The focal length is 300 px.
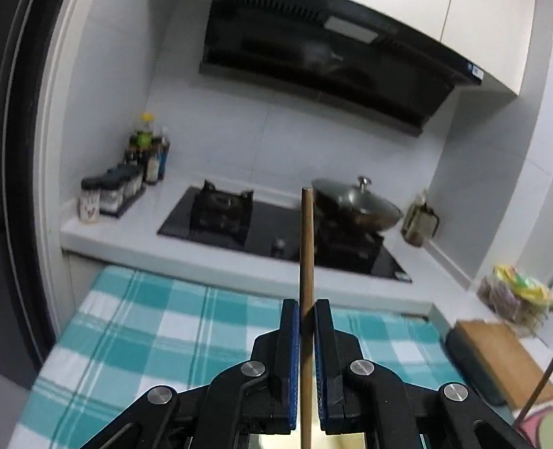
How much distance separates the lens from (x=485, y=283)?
85.4cm

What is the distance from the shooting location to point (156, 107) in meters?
1.064

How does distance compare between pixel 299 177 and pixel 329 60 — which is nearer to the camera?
pixel 329 60

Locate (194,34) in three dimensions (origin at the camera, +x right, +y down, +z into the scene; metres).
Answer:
(-0.328, -0.726, 0.967)

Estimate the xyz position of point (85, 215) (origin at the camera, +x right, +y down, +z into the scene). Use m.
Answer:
(-0.493, -0.025, 0.667)

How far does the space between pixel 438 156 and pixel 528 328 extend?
0.841m

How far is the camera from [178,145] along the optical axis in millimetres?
1133

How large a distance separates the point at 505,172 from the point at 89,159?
1.300 meters

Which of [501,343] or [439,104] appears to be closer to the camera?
[501,343]

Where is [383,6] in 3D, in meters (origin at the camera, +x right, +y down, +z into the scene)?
(0.280, -0.612, 0.643)

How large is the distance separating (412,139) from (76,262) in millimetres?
1303

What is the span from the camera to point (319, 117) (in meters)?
1.127

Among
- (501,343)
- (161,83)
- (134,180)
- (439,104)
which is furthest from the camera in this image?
(161,83)

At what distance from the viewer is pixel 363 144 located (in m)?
1.178

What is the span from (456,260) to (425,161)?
476mm

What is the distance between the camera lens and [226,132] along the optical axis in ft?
3.708

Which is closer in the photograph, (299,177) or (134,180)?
(134,180)

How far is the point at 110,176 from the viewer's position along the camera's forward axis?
756mm

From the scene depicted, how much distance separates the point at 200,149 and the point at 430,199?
1.018 meters

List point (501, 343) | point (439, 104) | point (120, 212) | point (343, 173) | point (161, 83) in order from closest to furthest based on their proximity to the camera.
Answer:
point (501, 343), point (120, 212), point (439, 104), point (161, 83), point (343, 173)

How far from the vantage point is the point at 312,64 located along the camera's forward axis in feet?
2.979

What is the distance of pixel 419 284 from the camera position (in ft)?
2.830

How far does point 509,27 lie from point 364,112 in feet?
2.288
